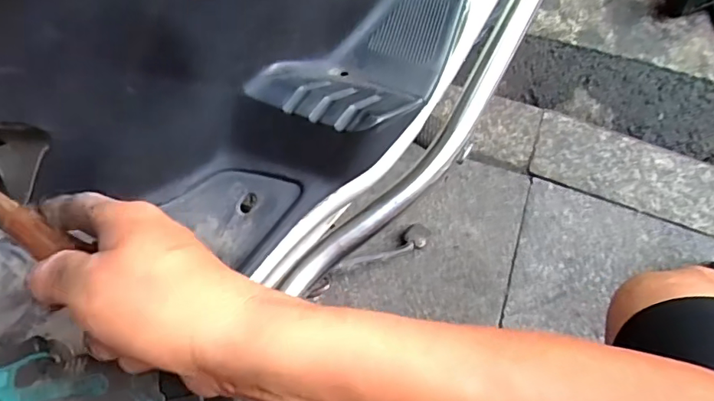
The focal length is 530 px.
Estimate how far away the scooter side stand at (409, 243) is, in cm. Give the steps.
Edge pixels: (336, 272), (424, 226)
Physical span: about 13.3 cm
Span in the image = sqrt((424 - 336)^2 + (272 - 226)^2) = 99 px
Distance from the camera = focal length * physical span / span in the image = 530 * 13.3 / 99 = 71.2 cm
